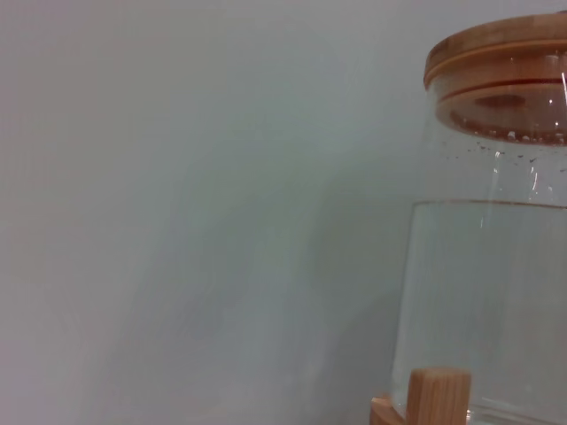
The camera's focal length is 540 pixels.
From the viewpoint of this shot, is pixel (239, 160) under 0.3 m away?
No.
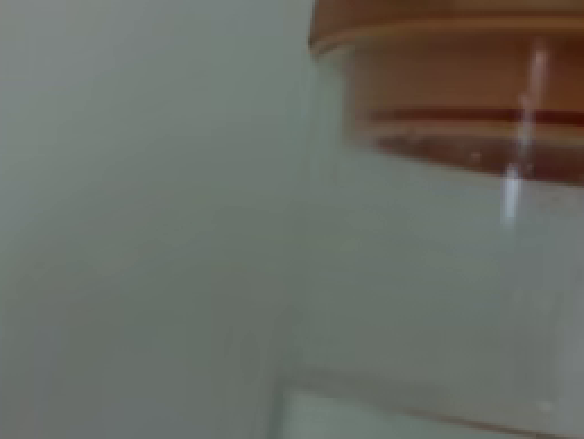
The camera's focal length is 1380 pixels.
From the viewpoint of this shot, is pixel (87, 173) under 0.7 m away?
Yes.
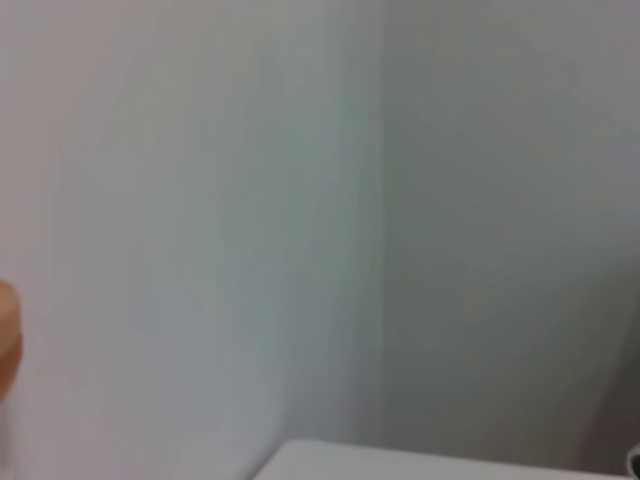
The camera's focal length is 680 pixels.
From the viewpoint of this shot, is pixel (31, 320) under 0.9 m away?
Yes.
